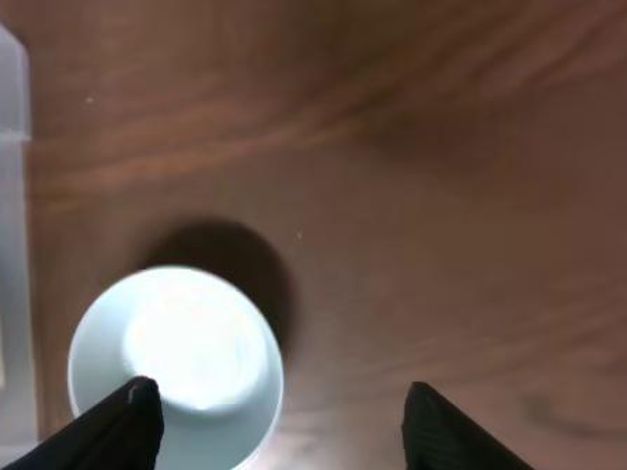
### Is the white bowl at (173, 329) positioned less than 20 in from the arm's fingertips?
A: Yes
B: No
A

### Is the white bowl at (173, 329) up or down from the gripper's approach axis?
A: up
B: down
B

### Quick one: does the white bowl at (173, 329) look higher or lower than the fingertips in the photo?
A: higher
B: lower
A

